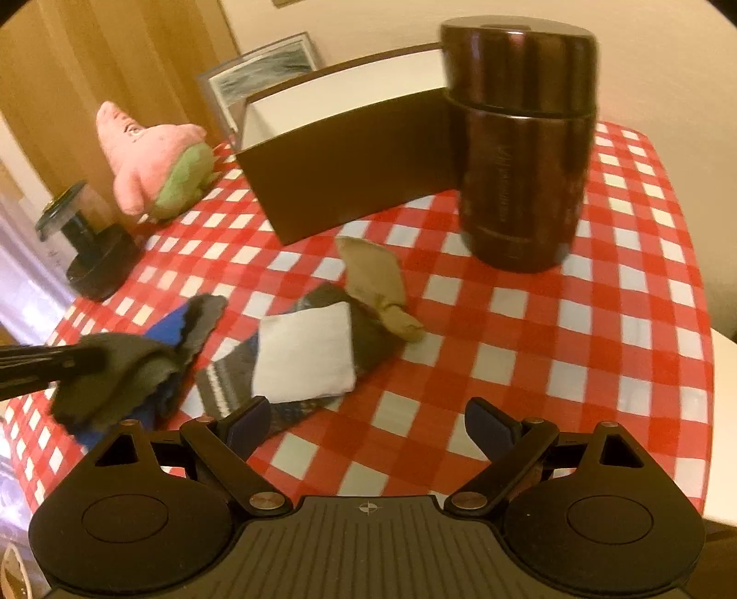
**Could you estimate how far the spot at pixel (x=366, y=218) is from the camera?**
approx. 350 millimeters

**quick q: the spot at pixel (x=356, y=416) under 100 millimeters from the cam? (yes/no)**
no

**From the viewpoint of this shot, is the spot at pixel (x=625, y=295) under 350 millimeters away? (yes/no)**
yes

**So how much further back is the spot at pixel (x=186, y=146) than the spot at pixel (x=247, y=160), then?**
approx. 153 millimeters

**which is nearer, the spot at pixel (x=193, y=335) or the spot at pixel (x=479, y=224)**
the spot at pixel (x=479, y=224)

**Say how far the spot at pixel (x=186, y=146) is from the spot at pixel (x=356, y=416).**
approx. 460 millimeters

